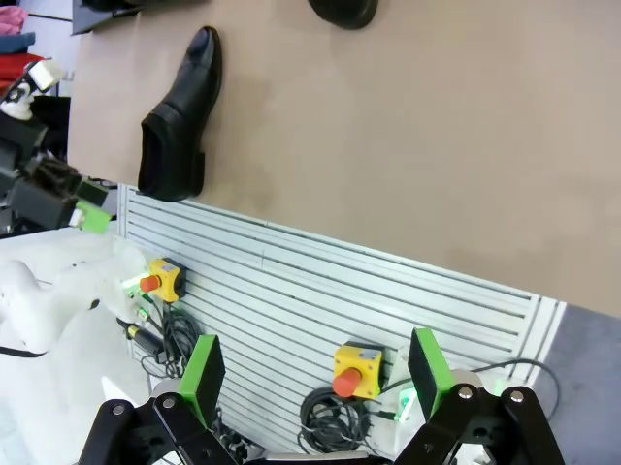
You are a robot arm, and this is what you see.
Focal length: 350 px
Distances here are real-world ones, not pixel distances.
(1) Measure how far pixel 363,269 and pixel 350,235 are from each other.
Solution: ~162 mm.
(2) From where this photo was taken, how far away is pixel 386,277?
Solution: ~556 mm.
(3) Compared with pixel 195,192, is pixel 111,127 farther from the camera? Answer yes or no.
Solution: Yes.
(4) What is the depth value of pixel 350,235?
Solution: ~426 mm.
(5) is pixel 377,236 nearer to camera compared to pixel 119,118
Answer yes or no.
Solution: Yes.
